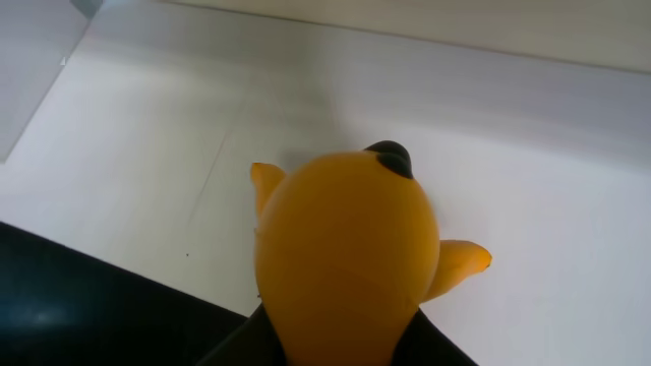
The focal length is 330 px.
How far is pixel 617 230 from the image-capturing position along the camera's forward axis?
0.17 m

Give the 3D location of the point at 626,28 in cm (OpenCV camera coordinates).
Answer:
(16.0, -8.1, 17.1)

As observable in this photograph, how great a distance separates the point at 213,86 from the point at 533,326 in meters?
0.24

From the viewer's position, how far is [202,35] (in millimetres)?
250

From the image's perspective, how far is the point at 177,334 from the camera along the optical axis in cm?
18.4

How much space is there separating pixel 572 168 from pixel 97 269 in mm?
284

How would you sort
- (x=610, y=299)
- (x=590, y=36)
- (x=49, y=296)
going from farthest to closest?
(x=49, y=296) > (x=590, y=36) > (x=610, y=299)

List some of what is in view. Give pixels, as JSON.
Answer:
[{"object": "black nose", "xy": [395, 158]}]

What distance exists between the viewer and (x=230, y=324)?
0.18 meters

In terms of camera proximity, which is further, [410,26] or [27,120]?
[27,120]

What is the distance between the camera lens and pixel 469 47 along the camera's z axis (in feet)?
0.70

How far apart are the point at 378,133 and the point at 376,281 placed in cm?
14.0

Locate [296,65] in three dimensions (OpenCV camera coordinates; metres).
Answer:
(-0.015, -0.082, 0.228)

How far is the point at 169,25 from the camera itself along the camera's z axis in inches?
10.19

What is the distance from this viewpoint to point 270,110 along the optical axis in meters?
0.22

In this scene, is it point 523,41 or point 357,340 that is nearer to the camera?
point 357,340

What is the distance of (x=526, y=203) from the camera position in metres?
0.18

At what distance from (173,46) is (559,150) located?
0.887 feet
